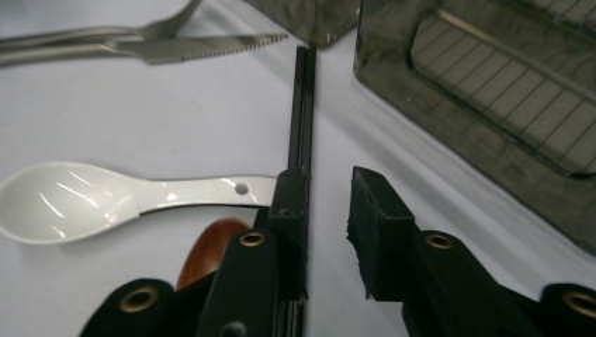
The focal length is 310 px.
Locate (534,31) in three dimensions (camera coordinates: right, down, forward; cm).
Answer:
(7.2, -4.1, 9.2)

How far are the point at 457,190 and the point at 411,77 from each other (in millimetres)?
57

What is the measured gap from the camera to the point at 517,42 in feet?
0.317

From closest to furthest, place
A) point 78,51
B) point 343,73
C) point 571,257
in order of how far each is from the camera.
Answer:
1. point 571,257
2. point 343,73
3. point 78,51

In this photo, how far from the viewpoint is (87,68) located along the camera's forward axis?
0.694ft

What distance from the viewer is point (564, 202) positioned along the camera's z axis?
118 millimetres

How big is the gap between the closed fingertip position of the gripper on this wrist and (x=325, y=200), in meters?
0.037

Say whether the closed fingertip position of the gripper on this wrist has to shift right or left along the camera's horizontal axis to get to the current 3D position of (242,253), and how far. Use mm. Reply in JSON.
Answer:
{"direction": "left", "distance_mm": 21}

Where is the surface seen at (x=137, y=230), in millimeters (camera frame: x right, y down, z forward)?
(-80, 31, 152)

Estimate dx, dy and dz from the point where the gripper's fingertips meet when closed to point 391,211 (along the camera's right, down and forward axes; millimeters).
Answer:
(14, 4, -39)

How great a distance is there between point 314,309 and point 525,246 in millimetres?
93

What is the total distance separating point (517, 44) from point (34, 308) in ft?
0.724

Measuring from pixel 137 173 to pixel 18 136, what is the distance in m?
0.091

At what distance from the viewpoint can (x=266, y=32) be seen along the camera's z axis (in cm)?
20.8

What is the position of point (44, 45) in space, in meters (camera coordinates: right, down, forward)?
(-0.186, -0.090, 0.223)

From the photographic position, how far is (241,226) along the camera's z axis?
12.9 cm

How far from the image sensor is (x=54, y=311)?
0.137 m

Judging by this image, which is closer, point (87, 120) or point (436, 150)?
point (436, 150)

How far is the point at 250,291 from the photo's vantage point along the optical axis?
0.177ft

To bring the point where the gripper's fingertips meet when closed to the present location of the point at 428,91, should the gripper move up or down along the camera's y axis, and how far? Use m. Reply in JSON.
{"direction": "up", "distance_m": 0.041}

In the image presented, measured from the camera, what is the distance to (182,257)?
0.143 m

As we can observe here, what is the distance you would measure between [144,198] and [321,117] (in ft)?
0.328

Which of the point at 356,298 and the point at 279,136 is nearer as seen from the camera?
the point at 356,298

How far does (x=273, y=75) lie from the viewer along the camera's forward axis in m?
0.190

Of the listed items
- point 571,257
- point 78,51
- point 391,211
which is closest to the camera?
point 391,211

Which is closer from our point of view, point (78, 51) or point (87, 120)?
point (87, 120)

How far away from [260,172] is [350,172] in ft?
0.151
